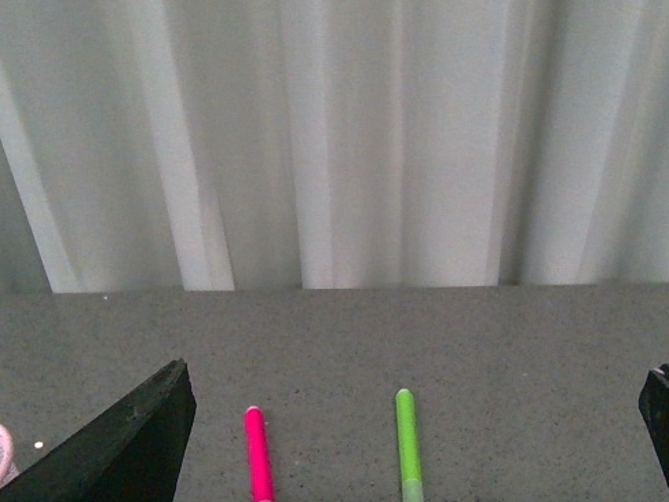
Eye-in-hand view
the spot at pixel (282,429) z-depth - 468 mm
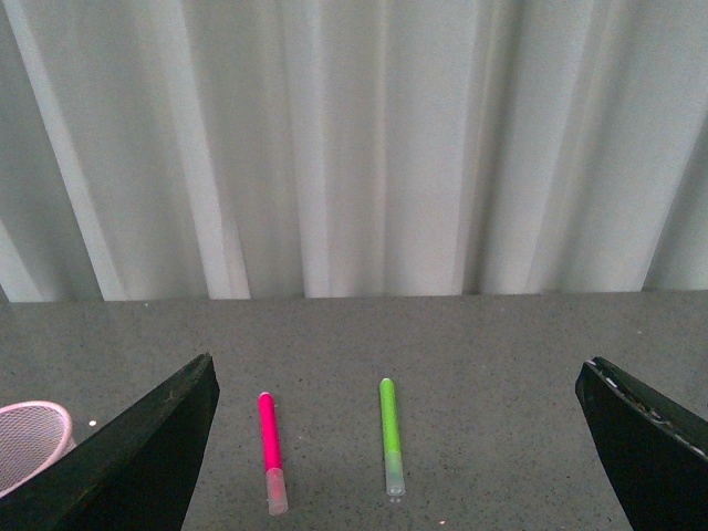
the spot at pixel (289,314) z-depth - 622 mm
